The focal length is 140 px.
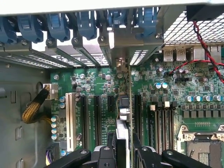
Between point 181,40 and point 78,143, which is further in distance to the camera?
point 78,143

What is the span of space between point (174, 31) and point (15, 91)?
0.182m

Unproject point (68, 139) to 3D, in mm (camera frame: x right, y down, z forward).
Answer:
(-64, 80, 203)

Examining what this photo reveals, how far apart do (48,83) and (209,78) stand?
25.1 cm

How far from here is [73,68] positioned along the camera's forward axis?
0.711 feet

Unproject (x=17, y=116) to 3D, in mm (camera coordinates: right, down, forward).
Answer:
(-109, 35, 159)

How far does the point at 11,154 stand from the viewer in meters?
0.148

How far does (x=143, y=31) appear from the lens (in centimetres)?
9.3

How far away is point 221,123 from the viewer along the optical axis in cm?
20.3

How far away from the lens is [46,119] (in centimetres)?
21.0

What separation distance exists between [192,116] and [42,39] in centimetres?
21.1

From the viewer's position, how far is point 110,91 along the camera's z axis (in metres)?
0.214

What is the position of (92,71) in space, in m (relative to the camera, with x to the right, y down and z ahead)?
(-0.030, -0.022, 0.215)

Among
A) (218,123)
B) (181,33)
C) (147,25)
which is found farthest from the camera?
(218,123)

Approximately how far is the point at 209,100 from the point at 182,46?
3.48 inches

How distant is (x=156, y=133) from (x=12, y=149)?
0.605 feet

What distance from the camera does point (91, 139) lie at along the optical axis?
0.703 ft

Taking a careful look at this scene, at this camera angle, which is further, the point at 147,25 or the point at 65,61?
the point at 65,61

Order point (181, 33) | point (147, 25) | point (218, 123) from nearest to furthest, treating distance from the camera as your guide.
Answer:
point (147, 25) → point (181, 33) → point (218, 123)

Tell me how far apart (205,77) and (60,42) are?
204mm

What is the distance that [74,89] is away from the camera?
0.216 metres

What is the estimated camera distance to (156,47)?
4.48 inches

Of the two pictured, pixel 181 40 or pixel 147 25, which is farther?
pixel 181 40
